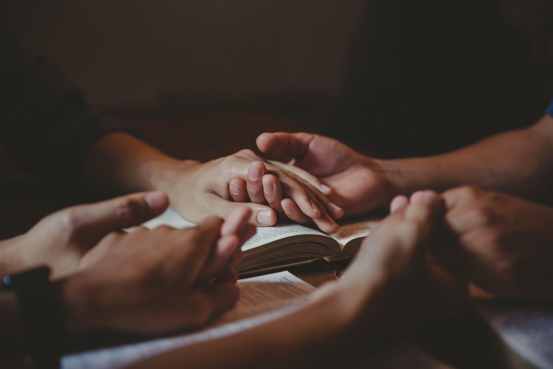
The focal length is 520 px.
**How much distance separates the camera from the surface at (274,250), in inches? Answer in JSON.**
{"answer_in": 21.0}

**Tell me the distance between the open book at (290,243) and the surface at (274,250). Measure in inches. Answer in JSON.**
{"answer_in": 0.7}

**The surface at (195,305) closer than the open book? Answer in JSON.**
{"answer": true}

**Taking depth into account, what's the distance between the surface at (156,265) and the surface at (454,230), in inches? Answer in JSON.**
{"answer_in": 9.5}

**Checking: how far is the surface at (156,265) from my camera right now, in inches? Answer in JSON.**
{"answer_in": 15.0}

